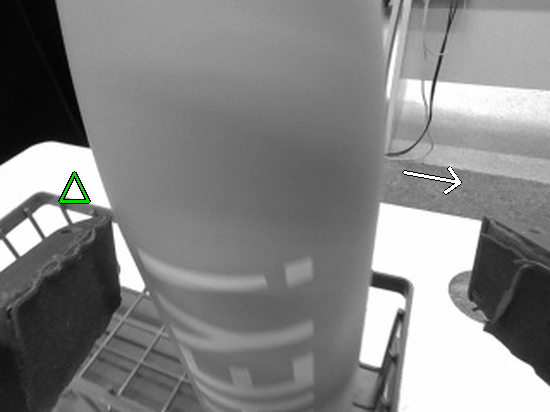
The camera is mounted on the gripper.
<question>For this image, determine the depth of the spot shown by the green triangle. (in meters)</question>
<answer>0.427m.</answer>
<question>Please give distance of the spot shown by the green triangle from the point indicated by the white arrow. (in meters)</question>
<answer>1.540m.</answer>
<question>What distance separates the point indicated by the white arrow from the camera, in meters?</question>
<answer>1.589m.</answer>
